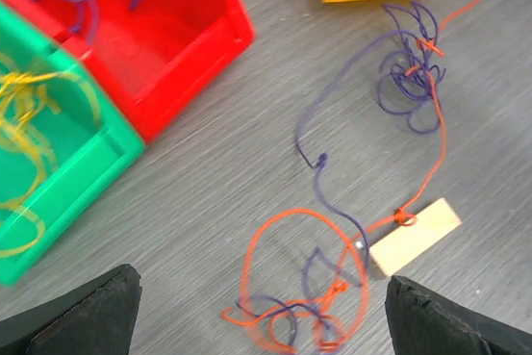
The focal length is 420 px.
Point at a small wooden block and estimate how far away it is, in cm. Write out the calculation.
Pixel: (413, 239)
Opposite edges: (406, 226), (425, 251)
Span in pixels = sqrt((425 - 406)^2 + (251 - 226)^2) = 31 px
True span ≈ 2.2 cm
Distance from the camera = focal length * true span / span in pixels = 420 * 2.2 / 31 = 29.8 cm
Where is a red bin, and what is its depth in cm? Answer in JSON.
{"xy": [161, 44], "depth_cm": 32.9}
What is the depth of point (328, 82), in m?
0.34
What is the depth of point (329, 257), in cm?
30.3
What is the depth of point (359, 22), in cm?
36.5
